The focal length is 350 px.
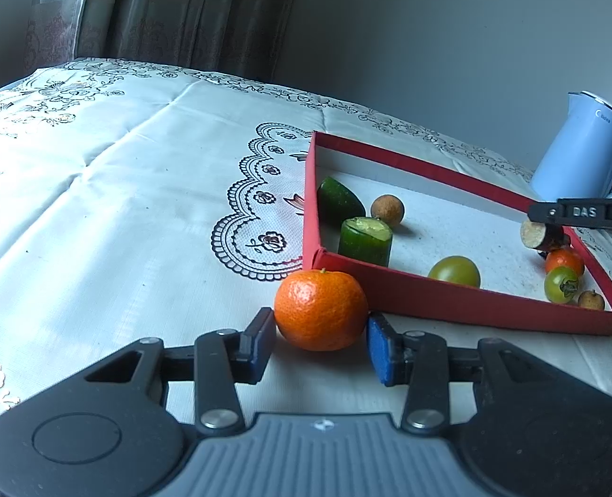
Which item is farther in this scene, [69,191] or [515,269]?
[515,269]

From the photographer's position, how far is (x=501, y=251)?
303mm

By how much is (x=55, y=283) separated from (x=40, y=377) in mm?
56

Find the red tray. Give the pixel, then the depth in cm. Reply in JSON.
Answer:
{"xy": [428, 299], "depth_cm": 18.7}

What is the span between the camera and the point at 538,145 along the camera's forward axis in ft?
3.260

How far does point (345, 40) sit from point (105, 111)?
3.341 feet

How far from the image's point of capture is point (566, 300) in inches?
9.49

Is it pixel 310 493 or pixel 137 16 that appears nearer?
pixel 310 493

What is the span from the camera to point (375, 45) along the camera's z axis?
1.055 m

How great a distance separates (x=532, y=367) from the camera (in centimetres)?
7.3

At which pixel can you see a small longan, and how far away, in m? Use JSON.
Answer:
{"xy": [591, 300], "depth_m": 0.237}

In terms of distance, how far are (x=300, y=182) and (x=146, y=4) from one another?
2.033 ft

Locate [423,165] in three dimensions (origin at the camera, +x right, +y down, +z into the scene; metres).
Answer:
(0.119, -0.084, 0.338)

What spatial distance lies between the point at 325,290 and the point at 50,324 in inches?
5.02

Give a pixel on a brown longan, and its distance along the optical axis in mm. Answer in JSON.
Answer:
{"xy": [388, 210], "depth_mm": 261}

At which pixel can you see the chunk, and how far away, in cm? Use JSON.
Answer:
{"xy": [537, 236], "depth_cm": 26.7}

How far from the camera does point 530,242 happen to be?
27.4cm

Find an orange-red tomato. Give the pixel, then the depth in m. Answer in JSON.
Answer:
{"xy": [565, 261], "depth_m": 0.271}

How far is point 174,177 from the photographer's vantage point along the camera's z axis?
0.833ft

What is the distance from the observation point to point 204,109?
38.7cm

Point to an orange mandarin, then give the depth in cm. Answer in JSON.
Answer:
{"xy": [322, 311], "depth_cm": 13.8}

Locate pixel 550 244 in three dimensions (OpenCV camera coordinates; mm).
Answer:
(230, -2, 274)

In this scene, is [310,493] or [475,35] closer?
[310,493]
